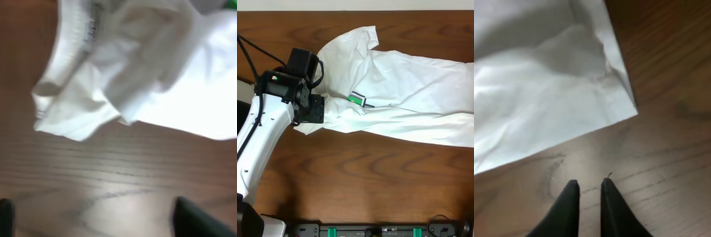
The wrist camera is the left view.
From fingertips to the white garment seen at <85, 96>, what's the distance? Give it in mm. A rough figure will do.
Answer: Distance is 118 mm.
